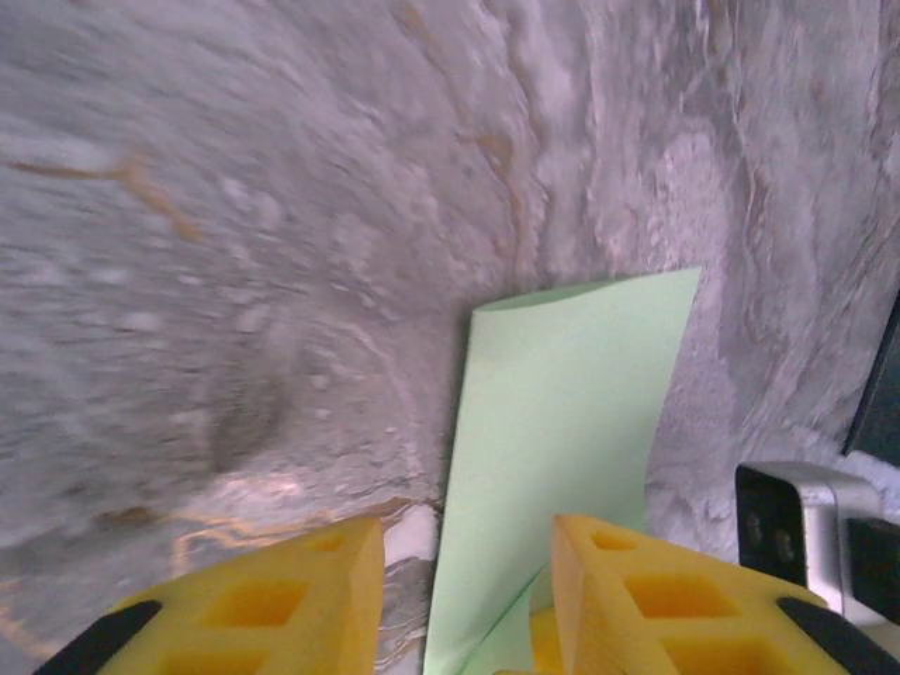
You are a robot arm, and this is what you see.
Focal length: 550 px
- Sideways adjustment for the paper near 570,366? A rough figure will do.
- 0.03 meters to the right
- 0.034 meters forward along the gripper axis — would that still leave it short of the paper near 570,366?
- yes
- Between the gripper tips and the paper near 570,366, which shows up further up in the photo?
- the paper near 570,366
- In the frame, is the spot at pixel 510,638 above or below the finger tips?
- below
